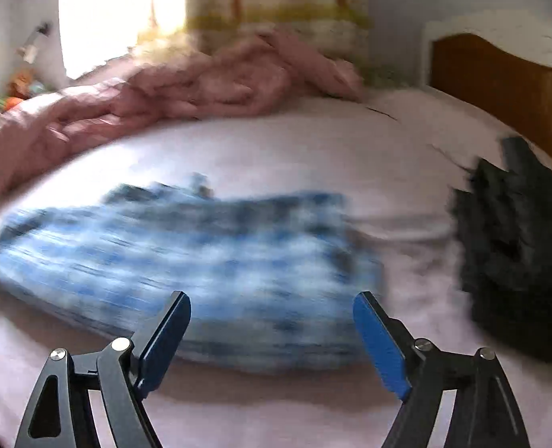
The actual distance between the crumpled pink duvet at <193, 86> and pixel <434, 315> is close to 81.7 centimeters.
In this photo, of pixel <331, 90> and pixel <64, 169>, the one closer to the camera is pixel <64, 169>.
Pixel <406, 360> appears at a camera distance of 6.2 centimeters.
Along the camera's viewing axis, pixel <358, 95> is 74.1 centimeters out.
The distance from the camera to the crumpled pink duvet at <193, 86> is 66.1 centimeters.
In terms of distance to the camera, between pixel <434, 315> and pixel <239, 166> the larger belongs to pixel <239, 166>.
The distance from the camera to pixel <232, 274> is 20.8 centimeters.
